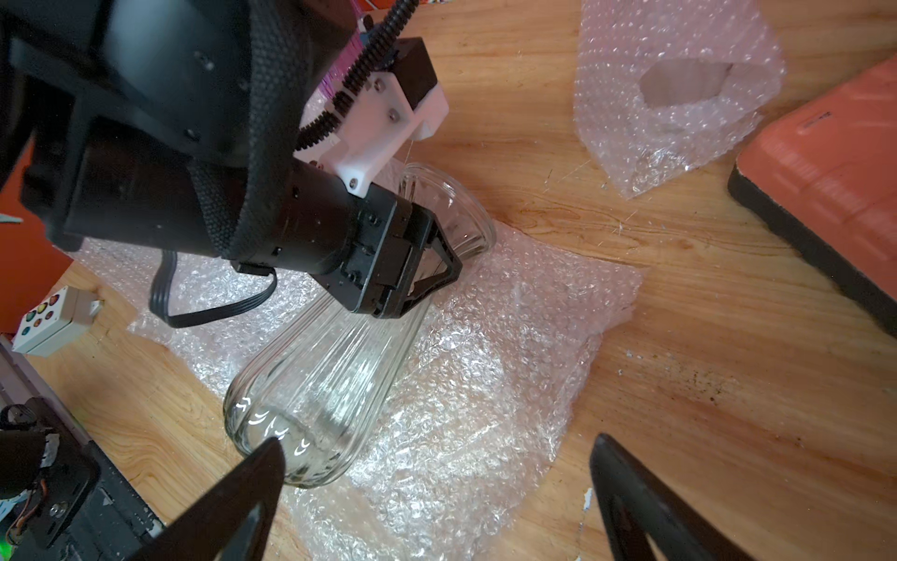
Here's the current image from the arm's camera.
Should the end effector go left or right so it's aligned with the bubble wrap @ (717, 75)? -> right
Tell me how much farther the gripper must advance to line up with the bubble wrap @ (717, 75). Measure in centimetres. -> approximately 14.7 centimetres
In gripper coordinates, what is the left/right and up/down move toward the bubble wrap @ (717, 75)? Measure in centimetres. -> right 15.8 centimetres, then up 10.3 centimetres
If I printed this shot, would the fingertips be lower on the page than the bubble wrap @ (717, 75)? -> yes
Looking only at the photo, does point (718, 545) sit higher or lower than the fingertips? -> lower
